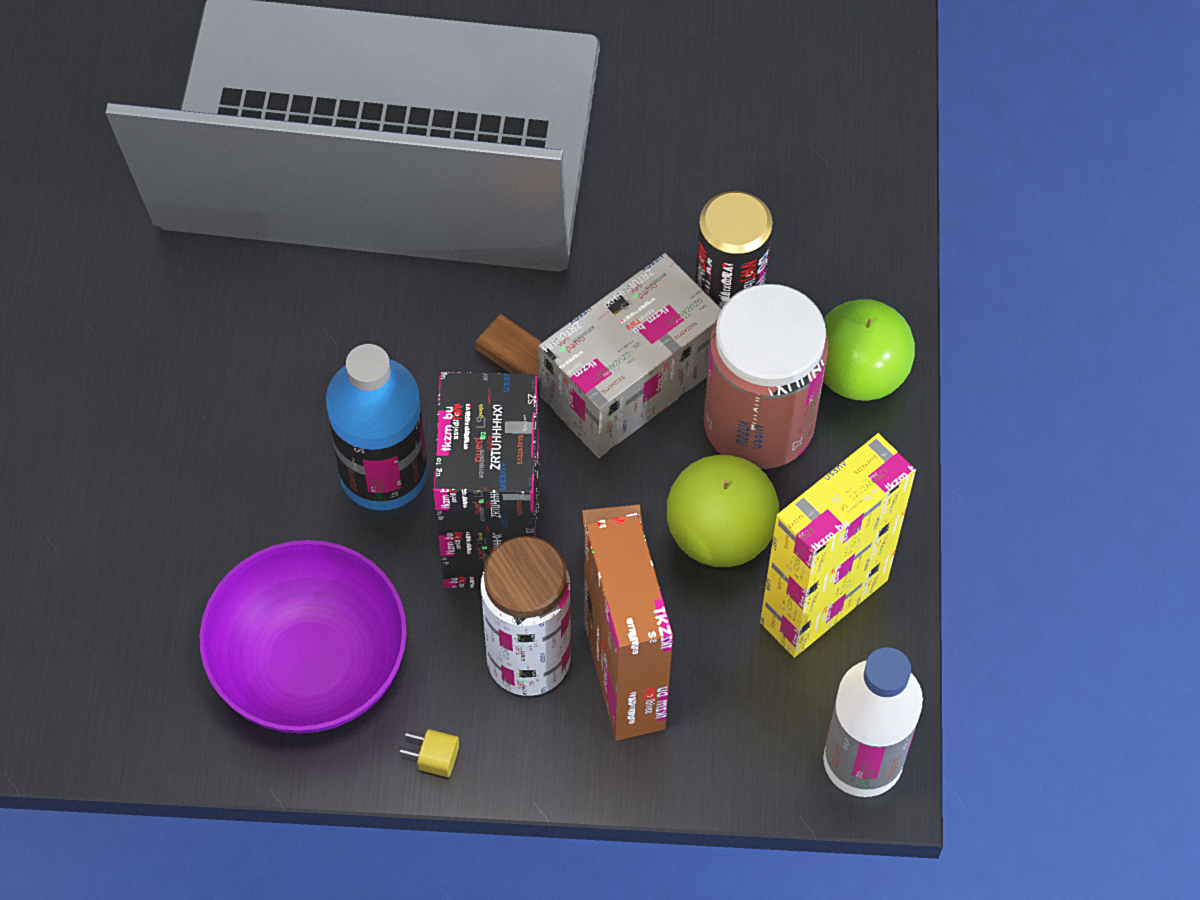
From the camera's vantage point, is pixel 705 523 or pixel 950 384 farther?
pixel 950 384

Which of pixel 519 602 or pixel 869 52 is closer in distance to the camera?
pixel 519 602

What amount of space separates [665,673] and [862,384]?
11.93 inches

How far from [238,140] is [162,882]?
3.075 ft

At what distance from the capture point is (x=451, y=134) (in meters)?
2.090

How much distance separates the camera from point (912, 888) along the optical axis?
8.364ft

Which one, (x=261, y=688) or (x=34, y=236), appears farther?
(x=34, y=236)

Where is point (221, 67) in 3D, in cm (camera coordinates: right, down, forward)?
(-30.5, -30.8, 211.7)

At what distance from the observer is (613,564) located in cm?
174.4

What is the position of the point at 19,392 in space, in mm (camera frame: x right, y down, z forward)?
(-440, -44, 1995)

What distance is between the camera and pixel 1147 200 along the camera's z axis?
2910mm

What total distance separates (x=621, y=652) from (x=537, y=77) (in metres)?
0.585

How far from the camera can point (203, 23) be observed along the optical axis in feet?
7.011

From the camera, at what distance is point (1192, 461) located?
2.763 m

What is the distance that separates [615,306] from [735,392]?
126mm

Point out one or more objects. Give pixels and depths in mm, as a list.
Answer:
- jar (765, 375): 1844 mm
- charger (435, 752): 1841 mm

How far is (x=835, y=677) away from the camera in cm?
189.4

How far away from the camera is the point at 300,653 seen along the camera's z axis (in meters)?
1.895
